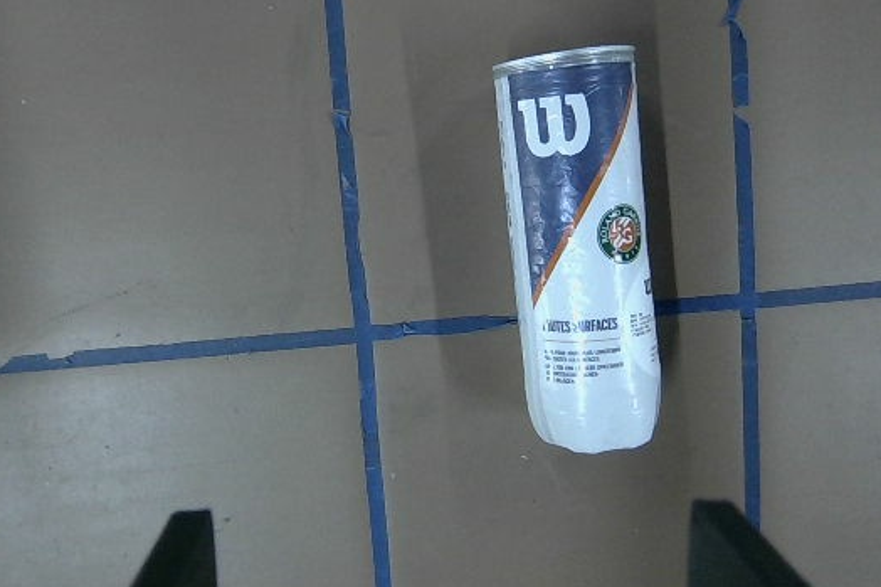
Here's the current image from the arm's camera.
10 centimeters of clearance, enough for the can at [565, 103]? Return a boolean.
true

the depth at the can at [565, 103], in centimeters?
I'd say 39.5 centimeters.

